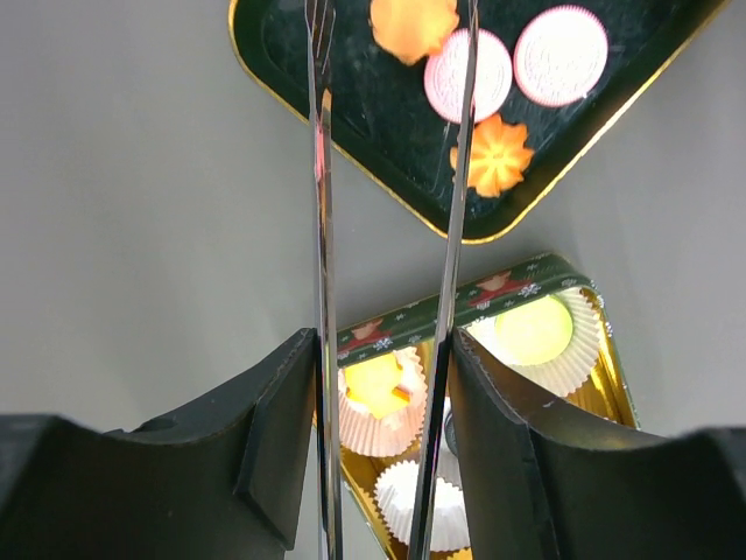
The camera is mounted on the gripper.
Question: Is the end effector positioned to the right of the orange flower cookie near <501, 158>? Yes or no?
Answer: no

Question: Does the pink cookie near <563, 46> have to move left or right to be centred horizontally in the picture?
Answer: left

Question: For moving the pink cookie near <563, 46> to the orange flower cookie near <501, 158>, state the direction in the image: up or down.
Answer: down

